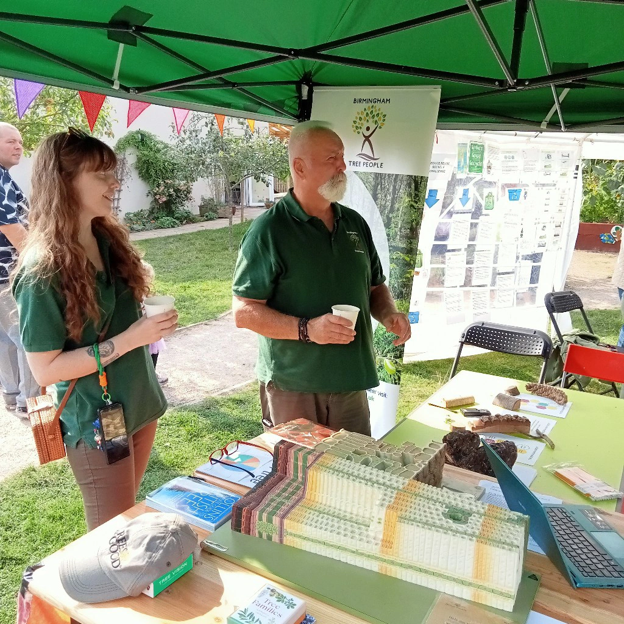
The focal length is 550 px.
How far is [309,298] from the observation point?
257cm

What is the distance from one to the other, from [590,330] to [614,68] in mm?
3899

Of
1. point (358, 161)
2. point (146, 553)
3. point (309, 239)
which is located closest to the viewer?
point (146, 553)

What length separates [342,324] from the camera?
7.02 feet

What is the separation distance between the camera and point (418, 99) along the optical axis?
11.5 ft

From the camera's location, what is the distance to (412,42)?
2824mm

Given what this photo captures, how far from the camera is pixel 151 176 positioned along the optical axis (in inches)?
549

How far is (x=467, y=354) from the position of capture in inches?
280

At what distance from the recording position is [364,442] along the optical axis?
66.3 inches

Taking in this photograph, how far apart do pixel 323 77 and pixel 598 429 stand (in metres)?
2.69

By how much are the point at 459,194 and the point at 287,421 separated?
427cm

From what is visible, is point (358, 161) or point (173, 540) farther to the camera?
point (358, 161)

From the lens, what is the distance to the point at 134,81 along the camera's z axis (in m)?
3.16

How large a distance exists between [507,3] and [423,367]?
464cm

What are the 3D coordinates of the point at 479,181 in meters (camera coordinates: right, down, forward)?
(1.87, -1.46, 6.15)

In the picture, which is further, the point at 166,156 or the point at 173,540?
the point at 166,156

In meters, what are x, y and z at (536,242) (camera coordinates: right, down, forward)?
(2.71, -0.84, 6.66)

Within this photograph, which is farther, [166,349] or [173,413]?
[166,349]

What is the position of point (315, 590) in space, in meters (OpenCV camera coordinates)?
(0.01, 0.65, 1.28)

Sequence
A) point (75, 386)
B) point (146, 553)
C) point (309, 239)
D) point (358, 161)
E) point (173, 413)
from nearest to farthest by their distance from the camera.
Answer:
point (146, 553)
point (75, 386)
point (309, 239)
point (358, 161)
point (173, 413)

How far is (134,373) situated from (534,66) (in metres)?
2.75

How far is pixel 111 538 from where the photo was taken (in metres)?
1.29

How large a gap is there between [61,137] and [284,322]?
3.70 feet
